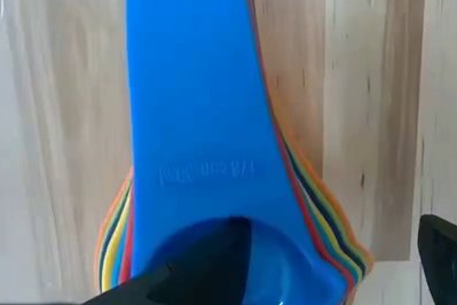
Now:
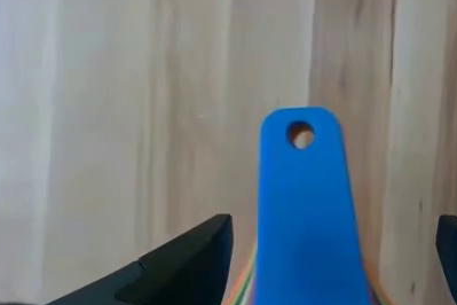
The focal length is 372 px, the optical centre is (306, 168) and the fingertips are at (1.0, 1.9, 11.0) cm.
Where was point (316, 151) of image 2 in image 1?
out of view
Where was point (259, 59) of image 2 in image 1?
out of view
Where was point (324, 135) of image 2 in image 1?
out of view
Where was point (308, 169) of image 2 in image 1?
[197, 3]
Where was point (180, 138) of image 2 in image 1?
[61, 11]
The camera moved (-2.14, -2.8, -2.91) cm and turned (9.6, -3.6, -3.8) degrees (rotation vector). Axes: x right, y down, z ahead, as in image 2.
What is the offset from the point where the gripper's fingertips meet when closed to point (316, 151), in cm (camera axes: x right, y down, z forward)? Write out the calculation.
In image 1: out of view, so can't triangulate
Estimated depth ≈ 13.0 cm
Right of the camera = (x − centre x) × depth / focal length = (316 − 306) × 13.0 / 372 = 0.3 cm
Down from the camera = (y − centre y) × depth / focal length = (151 − 168) × 13.0 / 372 = -0.6 cm
Offset = (right, down, depth) − fingertips = (0.3, -0.6, 13.0) − (1.0, 1.9, 11.0) = (-0.7, -2.5, 2.0) cm
If I closed now, would that point be between the fingertips? no
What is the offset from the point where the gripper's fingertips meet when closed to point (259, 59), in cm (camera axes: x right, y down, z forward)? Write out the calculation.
In image 1: out of view, so can't triangulate
Estimated depth ≈ 19.7 cm
Right of the camera = (x − centre x) × depth / focal length = (259 − 306) × 19.7 / 372 = -2.5 cm
Down from the camera = (y − centre y) × depth / focal length = (59 − 168) × 19.7 / 372 = -5.8 cm
Offset = (right, down, depth) − fingertips = (-2.5, -5.8, 19.7) − (1.0, 1.9, 11.0) = (-3.5, -7.7, 8.7) cm
If I closed now, would that point be between the fingertips? no
